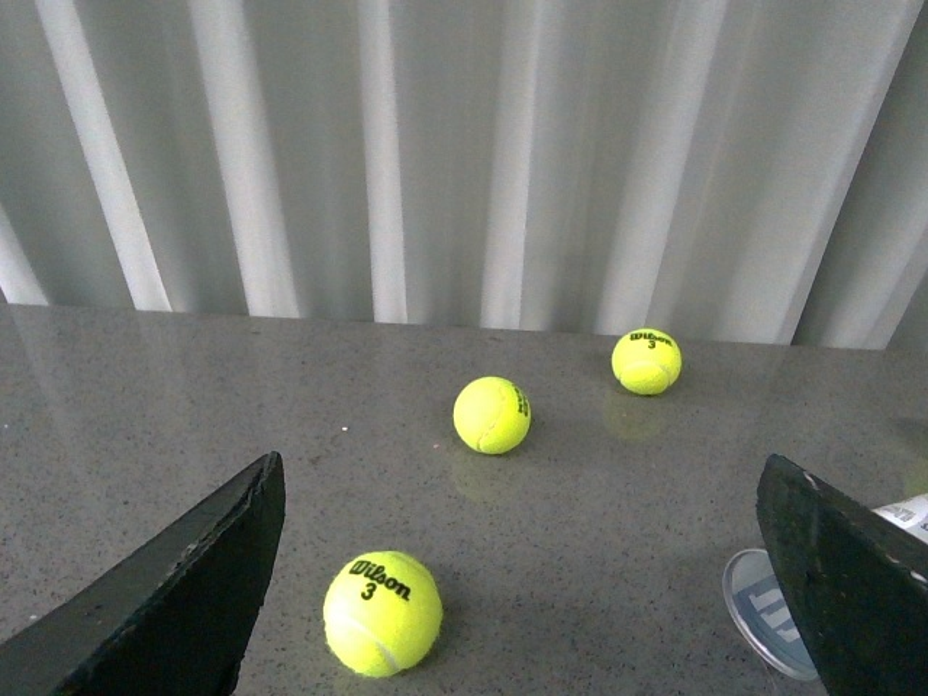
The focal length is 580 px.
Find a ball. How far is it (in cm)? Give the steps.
Location: (382, 609)
Edges: (324, 614), (441, 614)
Apparent size = 441 − 324 = 117 px
Actual size ≈ 6.6 cm
Distance = focal length × actual size ÷ apparent size = 580 × 6.6 ÷ 117 = 32.7 cm
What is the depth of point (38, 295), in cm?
69.8
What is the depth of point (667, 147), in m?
0.587
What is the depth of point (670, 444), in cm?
53.8
